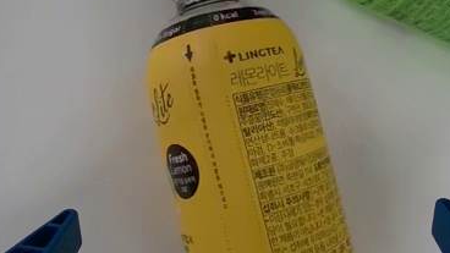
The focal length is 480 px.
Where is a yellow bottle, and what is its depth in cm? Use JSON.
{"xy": [267, 213], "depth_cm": 16.0}
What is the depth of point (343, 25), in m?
0.247
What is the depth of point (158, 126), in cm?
17.8
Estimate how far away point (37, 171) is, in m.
0.201
